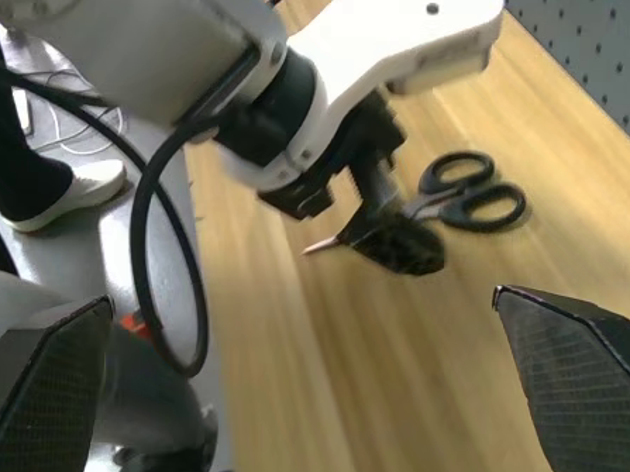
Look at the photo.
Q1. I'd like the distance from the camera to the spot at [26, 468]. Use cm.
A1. 6.3

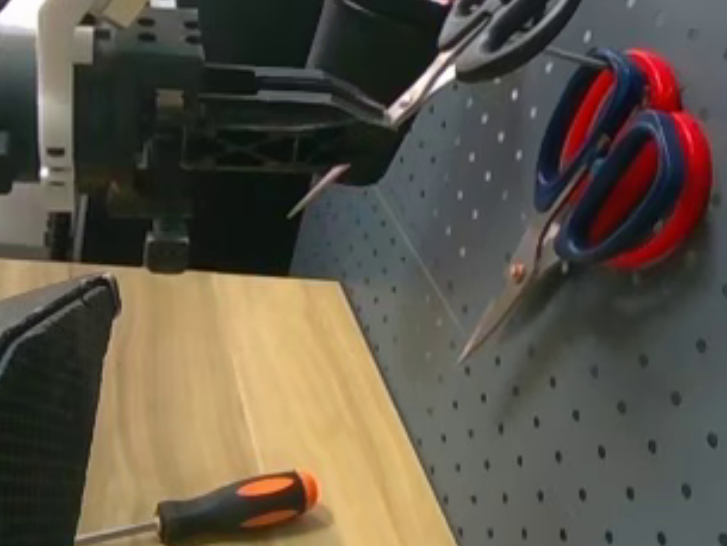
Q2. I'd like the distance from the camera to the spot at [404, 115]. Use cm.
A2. 32.3

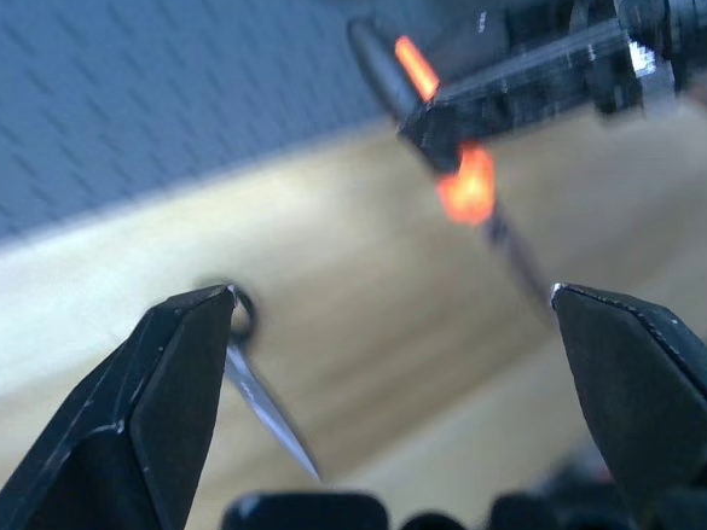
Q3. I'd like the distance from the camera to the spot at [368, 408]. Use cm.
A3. 28.0

